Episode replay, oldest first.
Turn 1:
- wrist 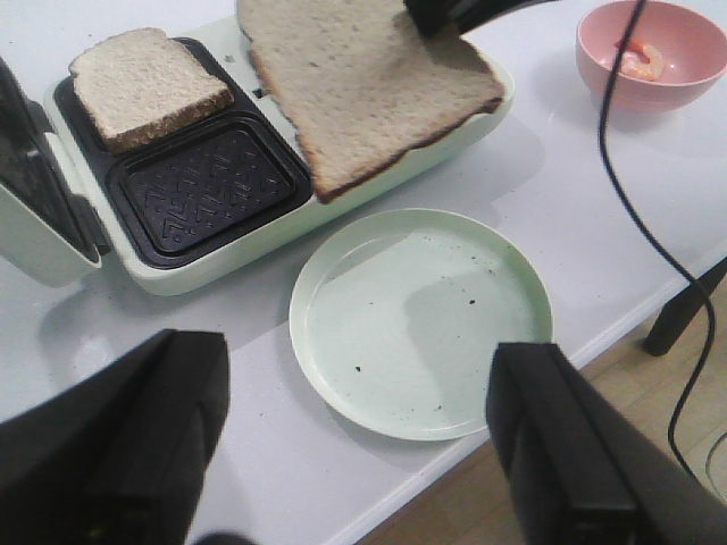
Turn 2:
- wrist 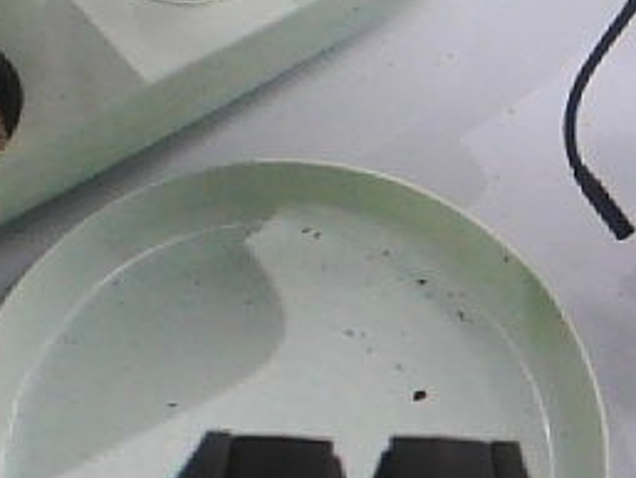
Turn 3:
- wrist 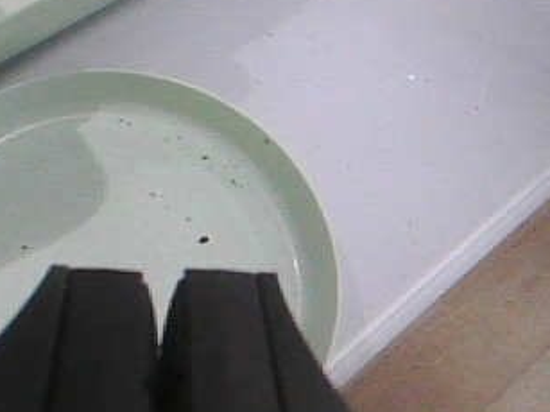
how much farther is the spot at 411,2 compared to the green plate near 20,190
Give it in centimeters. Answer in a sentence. That's about 10.5 centimeters.
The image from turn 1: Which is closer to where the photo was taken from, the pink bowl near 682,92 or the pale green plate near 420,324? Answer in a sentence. The pale green plate is closer to the camera.
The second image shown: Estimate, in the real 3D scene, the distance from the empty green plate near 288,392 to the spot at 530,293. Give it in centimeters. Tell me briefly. About 8.3 centimeters.
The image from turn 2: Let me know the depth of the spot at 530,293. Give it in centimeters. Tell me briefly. 38.1 centimeters.
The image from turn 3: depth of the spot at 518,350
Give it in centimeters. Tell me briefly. Roughly 130.3 centimeters from the viewpoint.
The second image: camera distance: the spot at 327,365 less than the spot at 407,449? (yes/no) No.
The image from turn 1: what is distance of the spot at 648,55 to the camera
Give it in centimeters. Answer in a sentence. The depth is 56.0 centimeters.
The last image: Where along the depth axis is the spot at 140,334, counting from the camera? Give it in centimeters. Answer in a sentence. It's roughly 10.0 centimeters from the lens.
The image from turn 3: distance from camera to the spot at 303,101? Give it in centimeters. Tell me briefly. Somewhere near 42.7 centimeters.
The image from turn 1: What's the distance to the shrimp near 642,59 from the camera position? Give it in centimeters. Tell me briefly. 56.1 centimeters.
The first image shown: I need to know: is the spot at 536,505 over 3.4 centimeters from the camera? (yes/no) Yes.
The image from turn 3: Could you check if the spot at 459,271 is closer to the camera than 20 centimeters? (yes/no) No.
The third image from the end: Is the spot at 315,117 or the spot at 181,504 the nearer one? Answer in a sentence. The spot at 181,504 is nearer.
